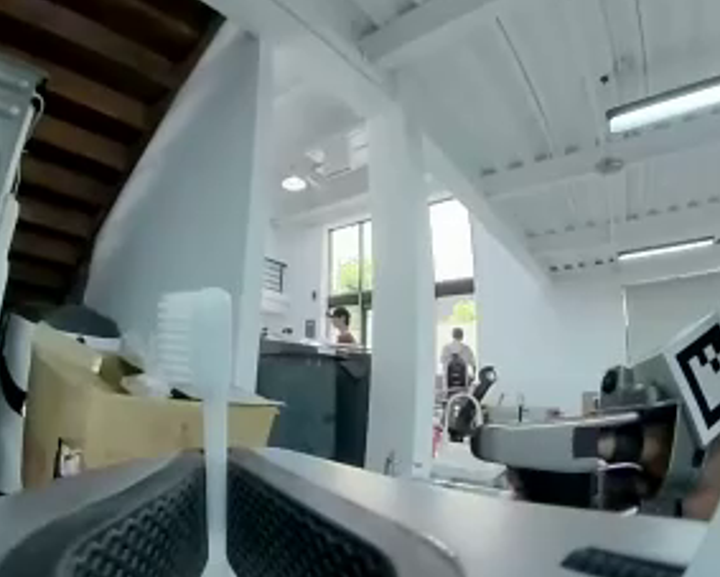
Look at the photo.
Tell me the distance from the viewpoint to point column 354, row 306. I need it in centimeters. 470.2 cm.
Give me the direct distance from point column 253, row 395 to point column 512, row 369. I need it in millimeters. 6042 mm.
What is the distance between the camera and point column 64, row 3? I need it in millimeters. 1093 mm.
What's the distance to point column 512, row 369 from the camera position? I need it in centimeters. 637.3 cm.
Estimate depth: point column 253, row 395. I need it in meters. 1.069 m.
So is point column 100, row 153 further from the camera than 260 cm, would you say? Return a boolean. False
